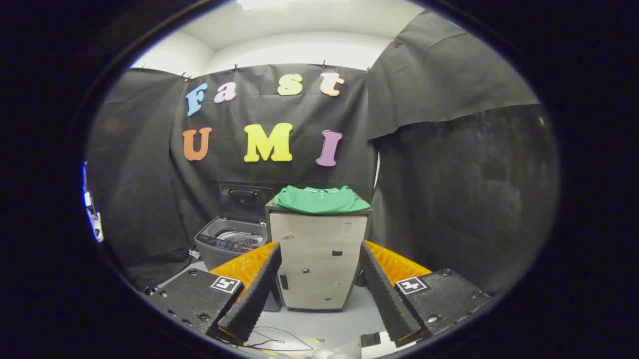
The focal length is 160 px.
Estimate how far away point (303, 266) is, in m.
0.597
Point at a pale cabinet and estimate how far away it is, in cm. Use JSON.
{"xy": [318, 264], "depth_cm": 59.6}
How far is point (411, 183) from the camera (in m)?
0.704
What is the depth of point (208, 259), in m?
0.536
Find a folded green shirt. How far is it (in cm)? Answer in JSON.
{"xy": [321, 199], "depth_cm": 60.8}
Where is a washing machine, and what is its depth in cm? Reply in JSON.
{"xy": [230, 242], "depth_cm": 61.6}
